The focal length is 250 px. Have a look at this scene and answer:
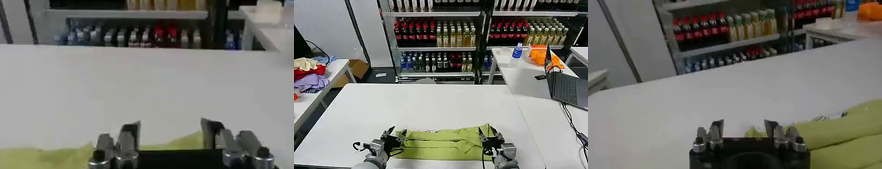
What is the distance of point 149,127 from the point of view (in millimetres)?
373

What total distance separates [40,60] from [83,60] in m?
0.103

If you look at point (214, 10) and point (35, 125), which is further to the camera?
point (214, 10)

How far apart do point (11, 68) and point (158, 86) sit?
34.0 centimetres

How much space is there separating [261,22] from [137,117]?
68.7 cm

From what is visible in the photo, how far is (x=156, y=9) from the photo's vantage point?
4.322ft

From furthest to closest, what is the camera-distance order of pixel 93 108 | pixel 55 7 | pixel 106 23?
pixel 106 23, pixel 55 7, pixel 93 108

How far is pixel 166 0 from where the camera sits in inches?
51.05

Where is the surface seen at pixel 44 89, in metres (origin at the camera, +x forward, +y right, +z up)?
(0.484, -0.191, -0.010)

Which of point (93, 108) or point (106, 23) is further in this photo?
point (106, 23)

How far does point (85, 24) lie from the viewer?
1.617 meters

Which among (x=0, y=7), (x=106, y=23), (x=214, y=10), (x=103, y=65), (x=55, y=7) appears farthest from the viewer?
(x=0, y=7)

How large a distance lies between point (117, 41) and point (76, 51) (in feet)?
2.770

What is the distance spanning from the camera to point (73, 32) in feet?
4.977

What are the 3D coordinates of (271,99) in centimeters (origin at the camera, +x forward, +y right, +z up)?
(42.5, 22.0, -2.6)

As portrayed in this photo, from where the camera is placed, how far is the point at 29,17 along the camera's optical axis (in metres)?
1.325

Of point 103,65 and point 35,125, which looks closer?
point 35,125

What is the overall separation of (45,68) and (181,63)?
0.305 metres

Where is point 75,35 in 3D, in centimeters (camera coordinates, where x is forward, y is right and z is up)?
(149.4, -41.8, 28.6)

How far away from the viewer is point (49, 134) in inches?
14.53

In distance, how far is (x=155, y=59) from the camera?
0.594m

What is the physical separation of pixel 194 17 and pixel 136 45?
35.3 cm

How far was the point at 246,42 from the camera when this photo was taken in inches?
44.98
